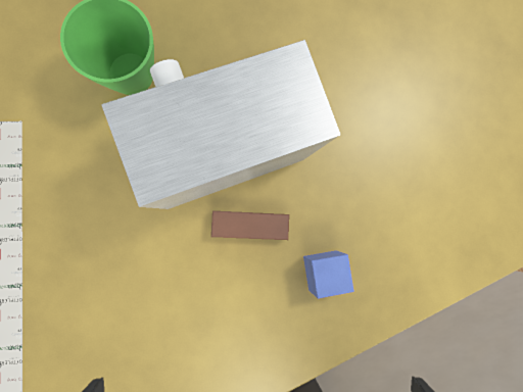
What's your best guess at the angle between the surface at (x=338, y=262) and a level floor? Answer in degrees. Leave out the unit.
1
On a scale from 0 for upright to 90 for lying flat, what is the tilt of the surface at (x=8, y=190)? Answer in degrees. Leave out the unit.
90
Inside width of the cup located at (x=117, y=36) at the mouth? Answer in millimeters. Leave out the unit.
65
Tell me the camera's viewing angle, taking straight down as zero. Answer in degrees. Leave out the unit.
7
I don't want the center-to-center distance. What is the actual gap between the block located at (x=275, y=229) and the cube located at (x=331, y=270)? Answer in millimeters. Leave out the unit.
25
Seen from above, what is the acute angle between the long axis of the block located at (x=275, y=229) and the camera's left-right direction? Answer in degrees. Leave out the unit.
3
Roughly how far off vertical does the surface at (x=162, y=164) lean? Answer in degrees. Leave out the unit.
90
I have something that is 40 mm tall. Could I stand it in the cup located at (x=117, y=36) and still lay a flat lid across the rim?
Yes.
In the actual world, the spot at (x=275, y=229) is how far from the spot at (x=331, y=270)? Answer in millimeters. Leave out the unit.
64
